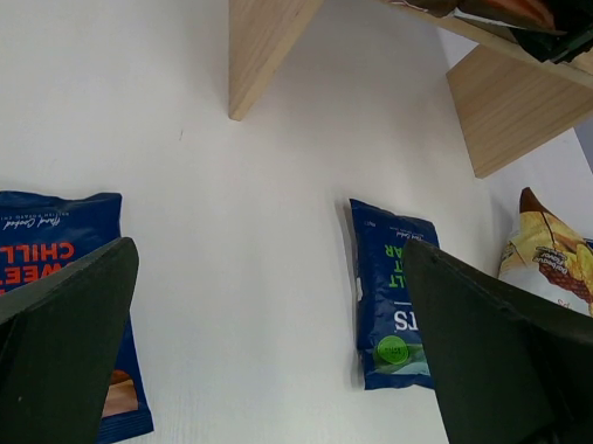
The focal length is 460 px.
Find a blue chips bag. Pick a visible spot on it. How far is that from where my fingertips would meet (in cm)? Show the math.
Where the fingertips would meet: pixel (273, 250), depth: about 14.9 cm
Blue chips bag: pixel (390, 345), depth: about 44.6 cm
Ahead = object depth - fingertip depth = 44.6 - 14.9 = 29.7 cm
Right of the fingertips: about 11.1 cm
Down from the fingertips: about 13.2 cm
Straight-line distance = sqrt(ahead^2 + right^2 + down^2) = sqrt(29.7^2 + 11.1^2 + 13.2^2) = 34.3 cm
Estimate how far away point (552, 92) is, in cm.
57.7
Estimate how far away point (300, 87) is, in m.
0.585
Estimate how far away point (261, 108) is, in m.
0.541
